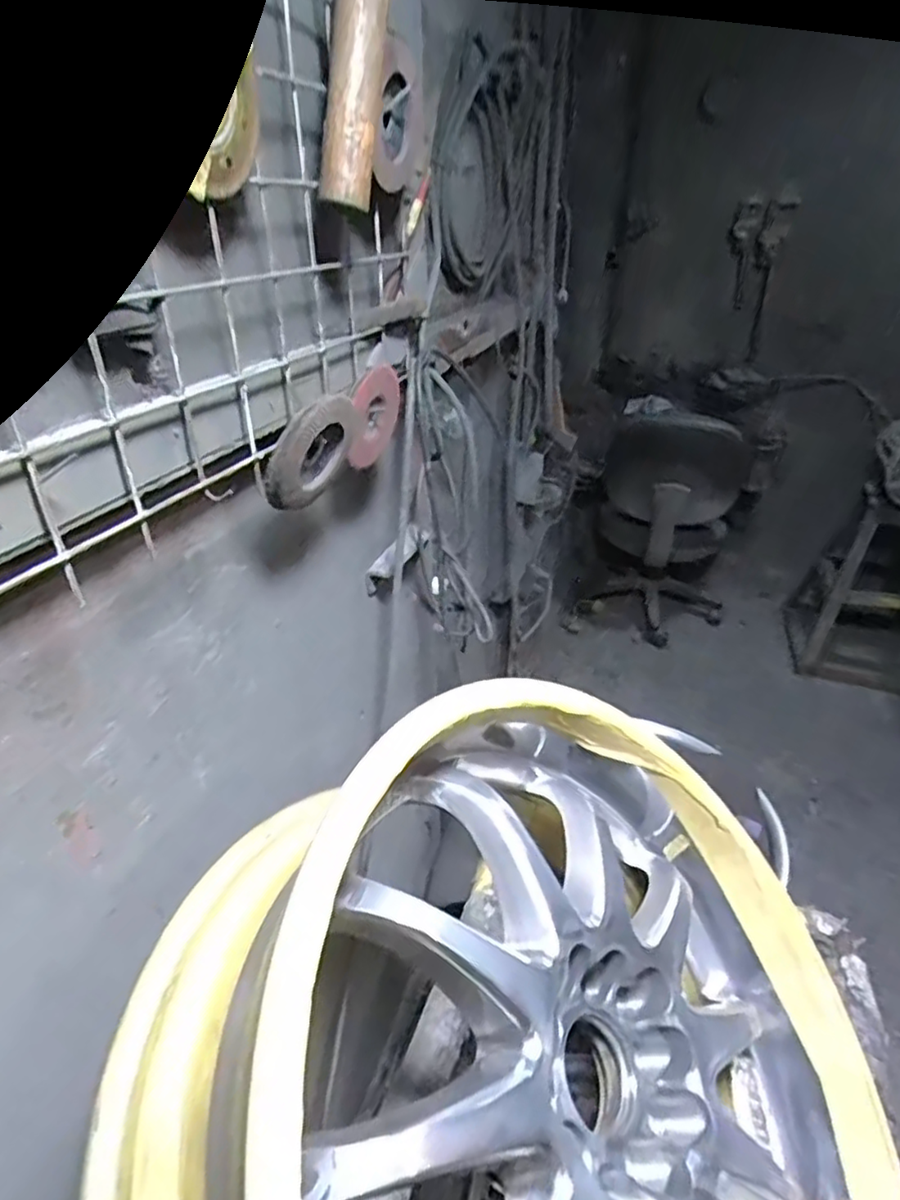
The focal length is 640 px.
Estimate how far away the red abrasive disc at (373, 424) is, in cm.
59.7
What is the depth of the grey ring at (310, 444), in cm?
49.6
